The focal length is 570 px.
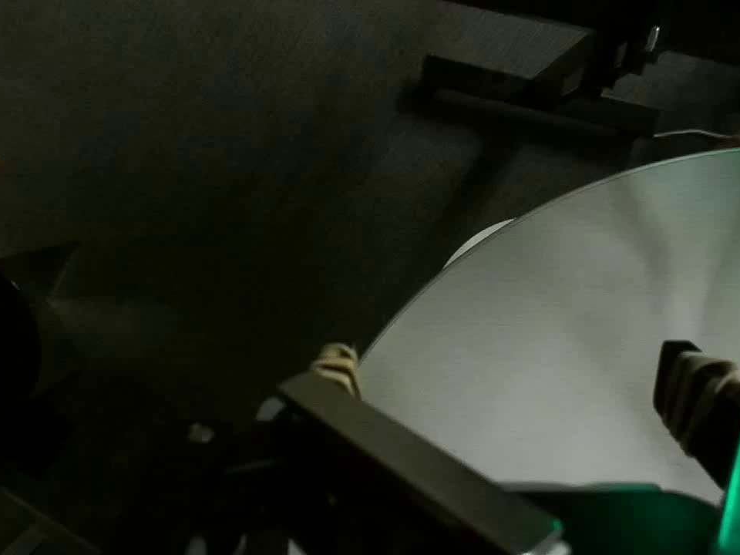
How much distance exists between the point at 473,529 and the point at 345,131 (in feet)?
5.454

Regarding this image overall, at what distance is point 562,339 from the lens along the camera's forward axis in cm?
52.8

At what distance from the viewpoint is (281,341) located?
1826mm

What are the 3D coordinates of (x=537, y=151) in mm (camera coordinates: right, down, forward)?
(482, -363, 1604)

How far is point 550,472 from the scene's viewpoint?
1.825 ft

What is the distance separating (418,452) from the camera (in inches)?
3.69

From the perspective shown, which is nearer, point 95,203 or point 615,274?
point 615,274

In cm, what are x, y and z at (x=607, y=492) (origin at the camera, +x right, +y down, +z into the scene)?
(4.0, 3.6, 9.3)

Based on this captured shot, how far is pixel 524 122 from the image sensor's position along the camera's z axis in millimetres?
1594

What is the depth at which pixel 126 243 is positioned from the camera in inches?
72.00

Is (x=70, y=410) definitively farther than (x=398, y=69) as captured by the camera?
Yes

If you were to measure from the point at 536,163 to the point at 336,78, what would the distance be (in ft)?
2.065

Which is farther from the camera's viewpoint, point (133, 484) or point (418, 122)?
point (133, 484)

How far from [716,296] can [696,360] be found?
0.435 m

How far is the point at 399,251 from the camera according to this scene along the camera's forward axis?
1713 mm

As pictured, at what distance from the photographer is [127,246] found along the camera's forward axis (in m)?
1.831

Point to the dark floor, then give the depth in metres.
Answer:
(230, 192), 1.751 metres

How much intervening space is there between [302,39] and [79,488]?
5.564ft
